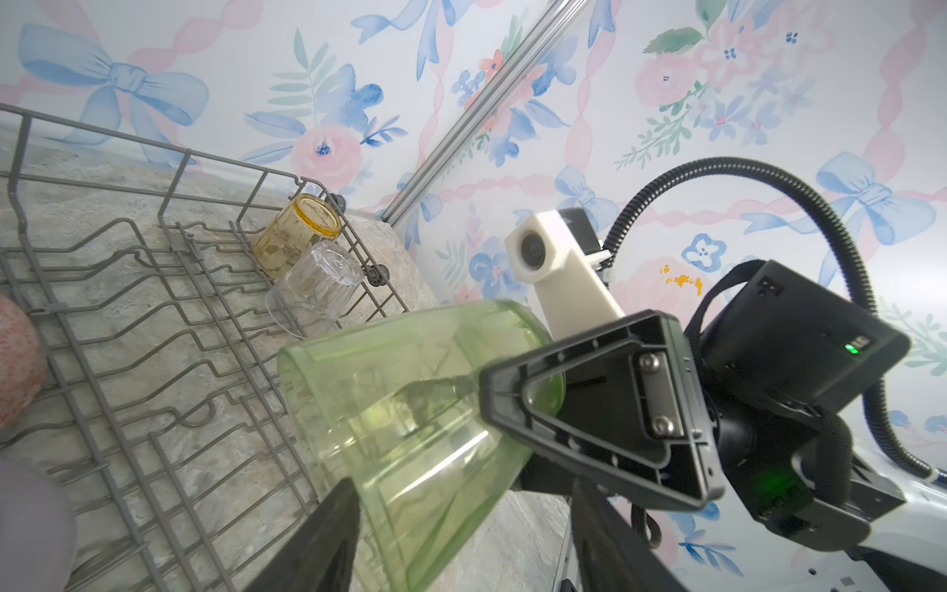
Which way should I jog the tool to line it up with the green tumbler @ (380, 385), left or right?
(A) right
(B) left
B
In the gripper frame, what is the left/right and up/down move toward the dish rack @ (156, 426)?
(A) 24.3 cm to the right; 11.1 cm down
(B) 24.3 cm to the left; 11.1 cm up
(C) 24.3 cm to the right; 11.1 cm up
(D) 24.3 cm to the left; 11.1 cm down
D
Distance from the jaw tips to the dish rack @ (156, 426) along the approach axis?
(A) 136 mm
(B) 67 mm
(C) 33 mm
A
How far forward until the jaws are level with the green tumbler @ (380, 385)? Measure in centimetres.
2.0 cm
